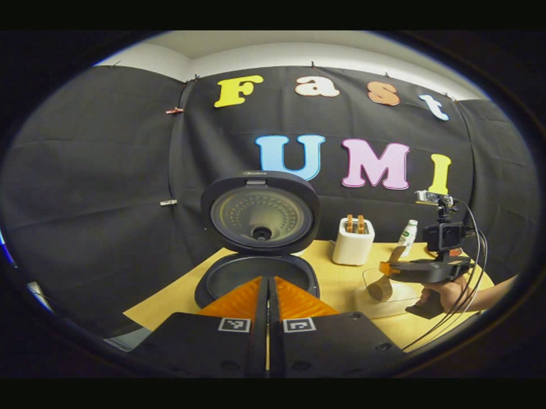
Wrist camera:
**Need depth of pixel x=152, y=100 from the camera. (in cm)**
About 71.9 cm.

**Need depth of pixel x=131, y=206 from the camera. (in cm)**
About 75.6 cm.

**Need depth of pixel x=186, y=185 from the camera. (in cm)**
About 100.6 cm.

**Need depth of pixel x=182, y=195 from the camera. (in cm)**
About 102.8 cm.

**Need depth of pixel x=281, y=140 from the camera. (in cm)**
About 85.0 cm.

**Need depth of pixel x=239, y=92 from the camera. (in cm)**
About 79.9 cm.

